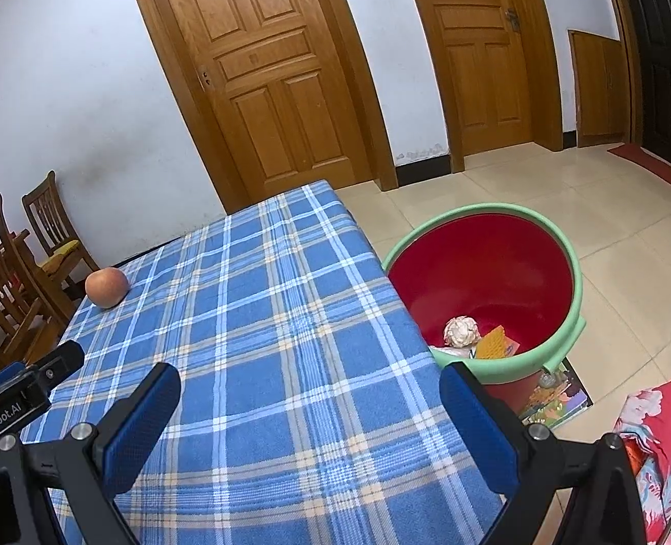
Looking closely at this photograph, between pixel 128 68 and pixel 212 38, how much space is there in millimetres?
495

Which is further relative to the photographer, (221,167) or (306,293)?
(221,167)

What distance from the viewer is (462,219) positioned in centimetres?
40.1

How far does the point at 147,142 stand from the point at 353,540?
181.2 centimetres

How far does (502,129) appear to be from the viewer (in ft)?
5.867

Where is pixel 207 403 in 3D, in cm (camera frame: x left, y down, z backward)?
(11.1, 11.6, -24.3)

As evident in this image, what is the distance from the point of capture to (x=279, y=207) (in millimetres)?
516

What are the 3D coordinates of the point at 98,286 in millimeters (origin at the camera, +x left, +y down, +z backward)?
(375, 21, -397)

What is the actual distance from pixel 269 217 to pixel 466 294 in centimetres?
34.0

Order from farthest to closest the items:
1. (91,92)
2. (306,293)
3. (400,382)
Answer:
(91,92)
(306,293)
(400,382)

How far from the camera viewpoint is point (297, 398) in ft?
0.753

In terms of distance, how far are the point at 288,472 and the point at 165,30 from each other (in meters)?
1.795

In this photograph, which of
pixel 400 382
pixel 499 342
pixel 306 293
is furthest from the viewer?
pixel 499 342

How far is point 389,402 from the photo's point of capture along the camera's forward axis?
0.208 meters

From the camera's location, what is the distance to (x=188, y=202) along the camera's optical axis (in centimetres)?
160.8

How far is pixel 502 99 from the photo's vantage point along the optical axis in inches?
65.72

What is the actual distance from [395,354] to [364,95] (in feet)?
5.007

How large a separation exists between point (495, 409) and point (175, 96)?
1.725 metres

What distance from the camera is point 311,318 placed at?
0.296m

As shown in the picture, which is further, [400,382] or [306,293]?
[306,293]

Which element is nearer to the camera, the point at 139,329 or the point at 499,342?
the point at 139,329

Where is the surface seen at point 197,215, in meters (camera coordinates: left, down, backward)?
(0.785, -0.334, -1.664)

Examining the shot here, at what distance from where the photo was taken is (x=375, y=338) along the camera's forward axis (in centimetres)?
25.8
